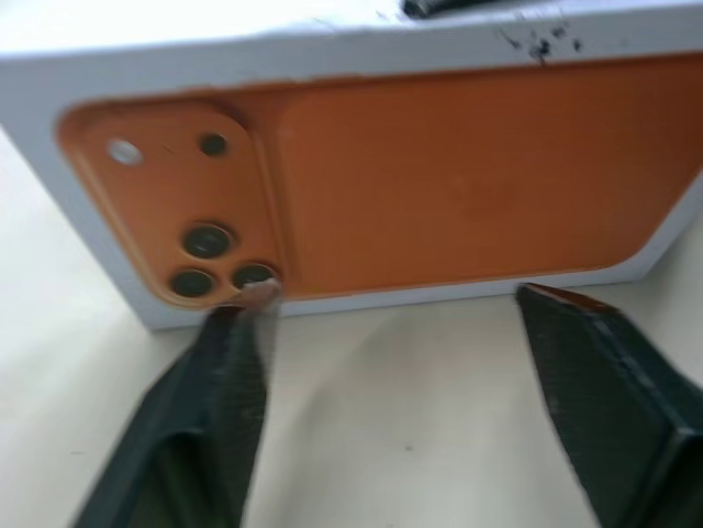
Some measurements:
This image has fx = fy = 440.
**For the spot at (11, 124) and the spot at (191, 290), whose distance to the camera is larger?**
the spot at (191, 290)

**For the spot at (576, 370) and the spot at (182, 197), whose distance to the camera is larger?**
the spot at (182, 197)

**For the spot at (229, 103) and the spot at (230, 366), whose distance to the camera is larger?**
the spot at (229, 103)

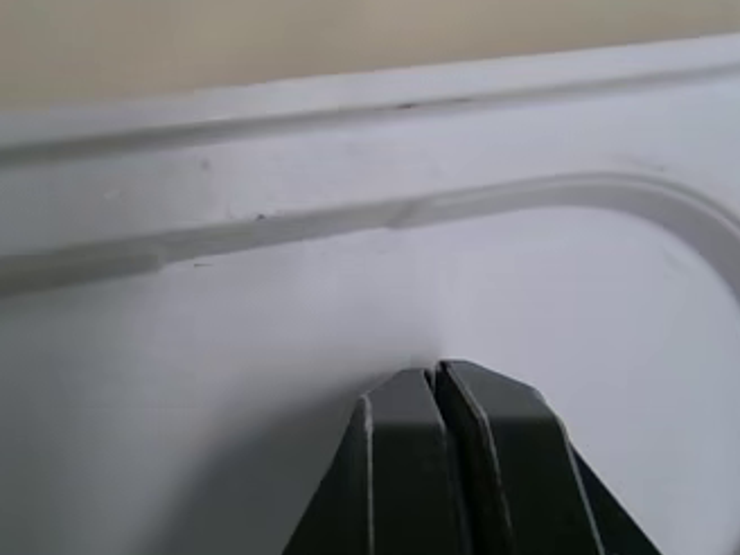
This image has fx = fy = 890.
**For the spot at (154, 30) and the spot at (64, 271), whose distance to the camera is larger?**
the spot at (154, 30)

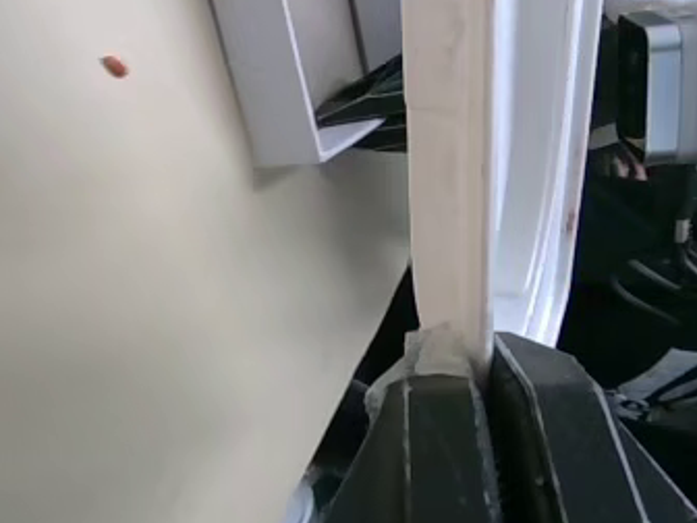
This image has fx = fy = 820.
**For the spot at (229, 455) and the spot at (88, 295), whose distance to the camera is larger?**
the spot at (229, 455)

